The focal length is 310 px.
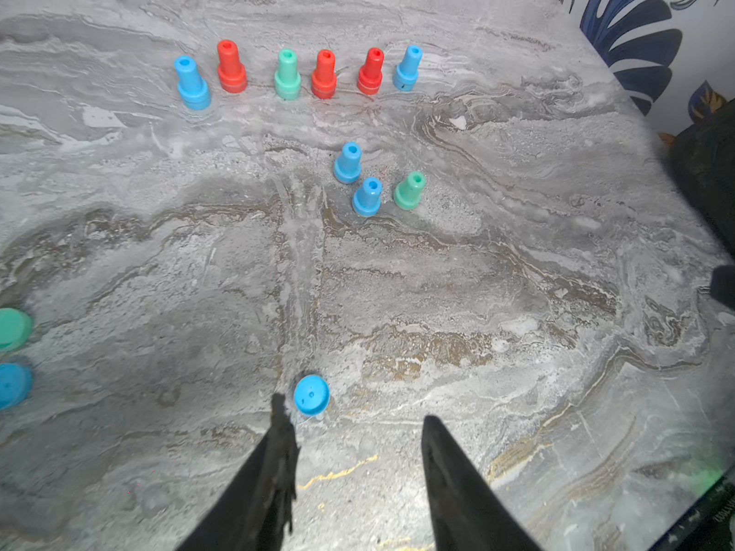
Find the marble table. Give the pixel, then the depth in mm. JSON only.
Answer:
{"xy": [163, 248], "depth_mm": 239}

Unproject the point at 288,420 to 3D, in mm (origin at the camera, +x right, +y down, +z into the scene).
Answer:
(-58, 98, 228)

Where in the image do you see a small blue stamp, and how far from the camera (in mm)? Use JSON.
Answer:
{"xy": [311, 394], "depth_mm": 234}

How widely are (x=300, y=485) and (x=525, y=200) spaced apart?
323mm

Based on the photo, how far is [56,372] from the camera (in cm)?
20.3

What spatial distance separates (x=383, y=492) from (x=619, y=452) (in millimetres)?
212

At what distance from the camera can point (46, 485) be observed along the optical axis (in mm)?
188

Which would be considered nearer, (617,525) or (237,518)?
(237,518)

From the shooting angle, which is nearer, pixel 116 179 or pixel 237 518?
pixel 237 518

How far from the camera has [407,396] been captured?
252 mm

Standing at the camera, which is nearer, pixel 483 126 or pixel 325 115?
pixel 325 115

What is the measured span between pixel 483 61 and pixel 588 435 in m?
0.399

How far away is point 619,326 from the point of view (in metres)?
0.317

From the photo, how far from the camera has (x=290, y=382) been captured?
235mm

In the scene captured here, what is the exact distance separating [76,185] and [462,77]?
403 millimetres

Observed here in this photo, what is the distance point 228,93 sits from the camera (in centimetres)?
29.0

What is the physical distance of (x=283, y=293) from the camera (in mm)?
251

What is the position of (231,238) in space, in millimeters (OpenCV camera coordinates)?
(-114, -30, 253)

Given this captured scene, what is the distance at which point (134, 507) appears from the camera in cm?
19.5
